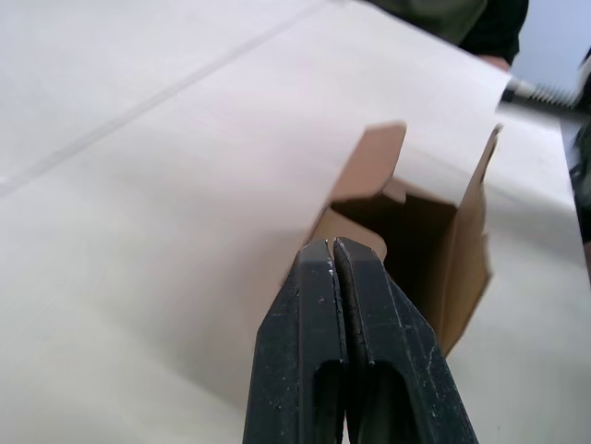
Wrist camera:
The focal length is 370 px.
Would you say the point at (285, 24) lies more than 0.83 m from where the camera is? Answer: nope
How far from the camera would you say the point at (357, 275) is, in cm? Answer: around 7.0 cm
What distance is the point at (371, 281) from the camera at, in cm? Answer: around 6.9 cm
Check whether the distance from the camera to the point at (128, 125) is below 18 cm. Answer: nope
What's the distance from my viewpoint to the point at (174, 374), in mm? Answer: around 169 mm
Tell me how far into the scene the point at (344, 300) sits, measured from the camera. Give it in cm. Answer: around 7.0 cm
